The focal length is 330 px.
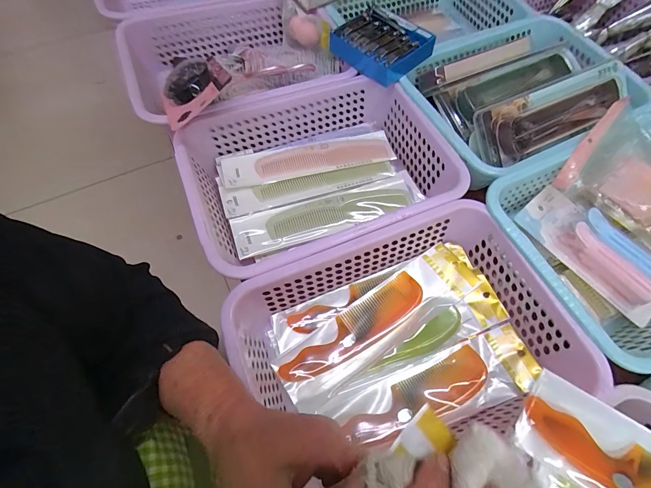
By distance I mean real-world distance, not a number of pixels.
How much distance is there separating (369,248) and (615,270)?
0.973ft

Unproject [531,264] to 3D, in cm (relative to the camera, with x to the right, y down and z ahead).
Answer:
(23.5, 2.3, 37.7)

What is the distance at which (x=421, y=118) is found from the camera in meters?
0.480

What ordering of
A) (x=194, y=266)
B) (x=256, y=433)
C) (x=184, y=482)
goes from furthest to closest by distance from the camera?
1. (x=194, y=266)
2. (x=184, y=482)
3. (x=256, y=433)

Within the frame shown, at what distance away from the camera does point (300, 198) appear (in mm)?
467

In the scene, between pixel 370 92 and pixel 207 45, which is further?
pixel 207 45

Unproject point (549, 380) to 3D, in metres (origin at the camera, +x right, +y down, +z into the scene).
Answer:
(0.205, 0.125, 0.303)

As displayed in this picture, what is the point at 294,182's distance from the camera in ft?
1.579

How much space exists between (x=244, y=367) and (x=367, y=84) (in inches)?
17.23

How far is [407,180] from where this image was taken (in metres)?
0.504

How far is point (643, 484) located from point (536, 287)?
0.182m

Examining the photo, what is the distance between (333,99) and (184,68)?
0.219m

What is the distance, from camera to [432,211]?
15.68 inches

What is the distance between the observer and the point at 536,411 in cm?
29.3

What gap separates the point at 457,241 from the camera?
1.448 ft

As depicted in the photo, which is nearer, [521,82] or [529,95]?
[529,95]

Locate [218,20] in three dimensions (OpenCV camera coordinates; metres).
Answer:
(-0.192, -0.401, 0.593)

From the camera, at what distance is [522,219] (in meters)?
0.437

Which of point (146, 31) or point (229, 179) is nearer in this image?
point (229, 179)

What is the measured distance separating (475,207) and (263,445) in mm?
343

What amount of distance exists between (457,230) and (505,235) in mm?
57

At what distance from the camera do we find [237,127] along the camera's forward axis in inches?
18.60

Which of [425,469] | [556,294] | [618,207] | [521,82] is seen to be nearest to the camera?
[425,469]
